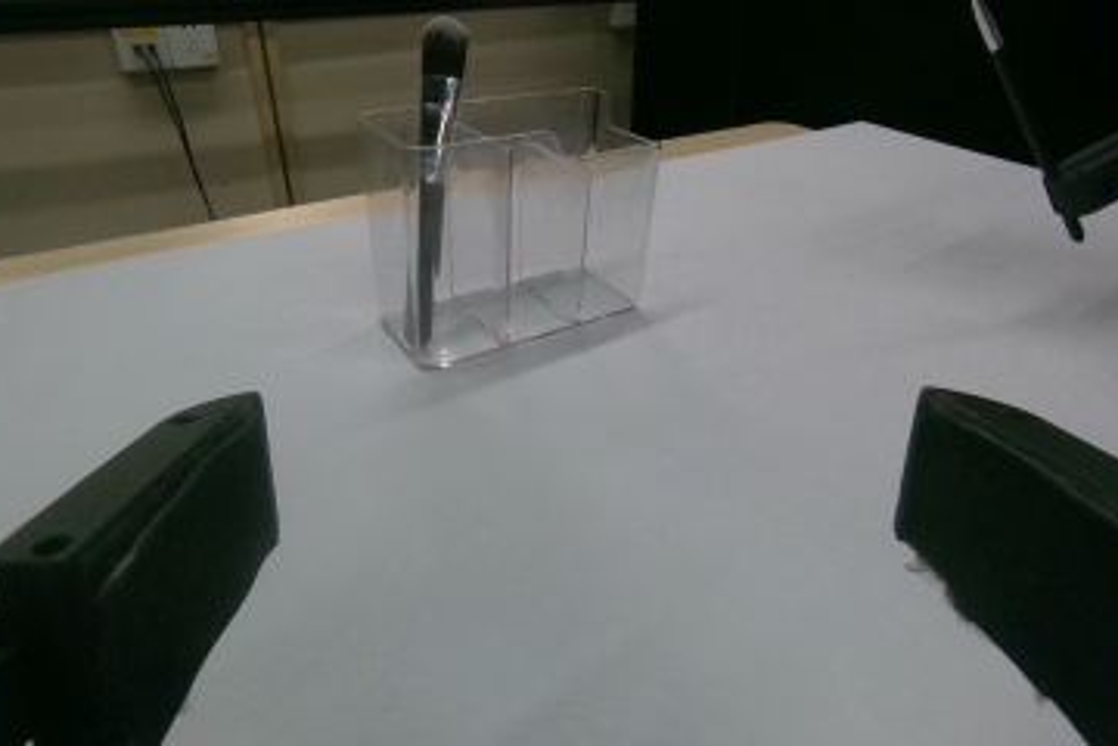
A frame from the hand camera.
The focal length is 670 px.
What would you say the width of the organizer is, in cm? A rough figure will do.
13 cm
